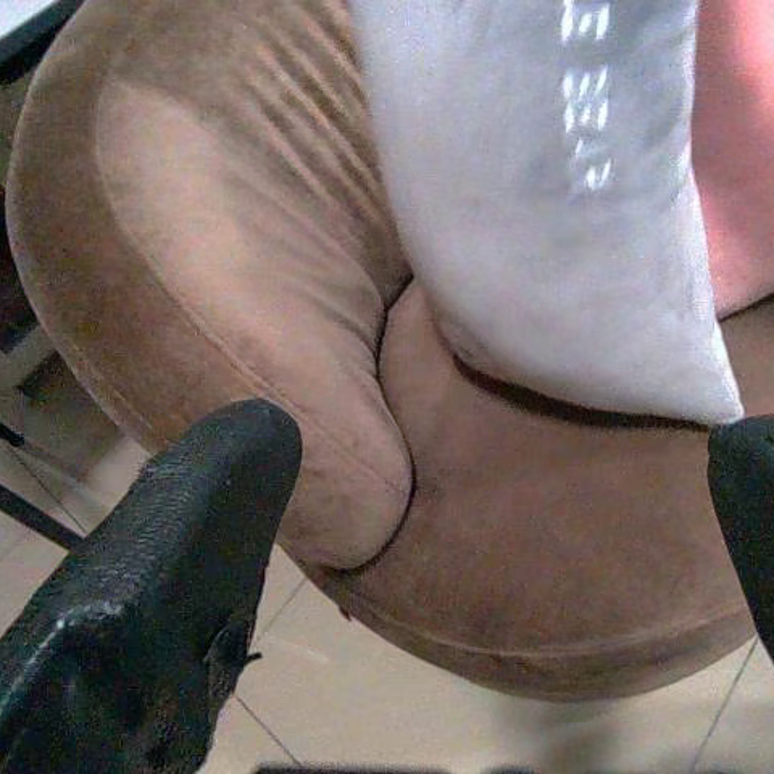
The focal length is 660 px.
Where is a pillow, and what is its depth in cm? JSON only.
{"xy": [531, 120], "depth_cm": 33.6}
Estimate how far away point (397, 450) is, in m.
0.520
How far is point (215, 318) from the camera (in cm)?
42.8
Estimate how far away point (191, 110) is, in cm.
52.3
